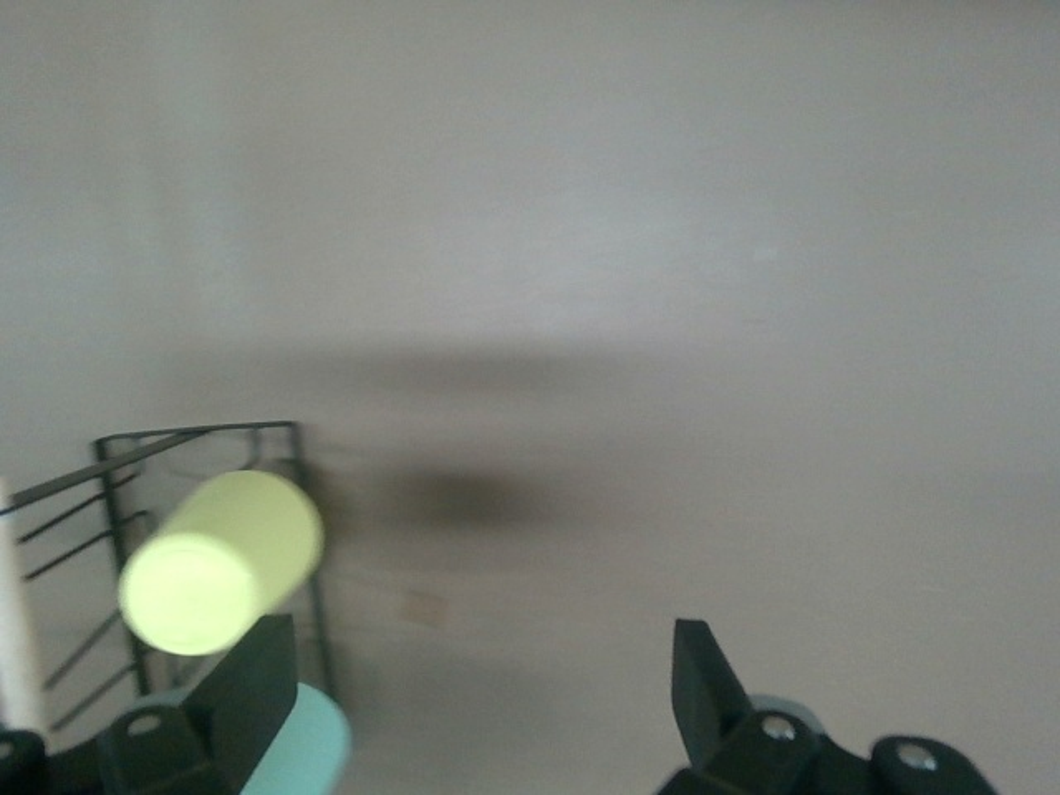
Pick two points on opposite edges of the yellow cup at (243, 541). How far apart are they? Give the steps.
Real size ≈ 11.0 cm
Edge pixels: (144, 641), (298, 487)
Size in the image = √((298 - 144)² + (641 - 487)²) = 218 px
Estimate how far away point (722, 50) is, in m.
0.391
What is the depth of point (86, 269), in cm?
40.5
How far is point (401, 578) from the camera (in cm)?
43.8
